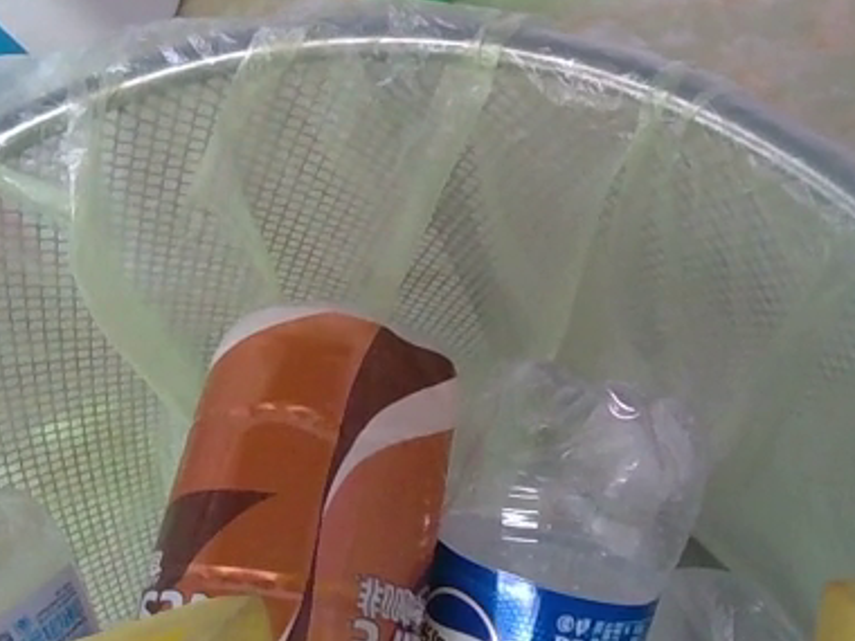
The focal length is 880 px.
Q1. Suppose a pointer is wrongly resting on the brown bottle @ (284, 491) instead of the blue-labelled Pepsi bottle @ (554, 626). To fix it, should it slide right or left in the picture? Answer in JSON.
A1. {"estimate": "right"}

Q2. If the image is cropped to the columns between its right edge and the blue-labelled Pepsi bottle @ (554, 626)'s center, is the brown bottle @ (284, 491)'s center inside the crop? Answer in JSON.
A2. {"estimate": "no"}

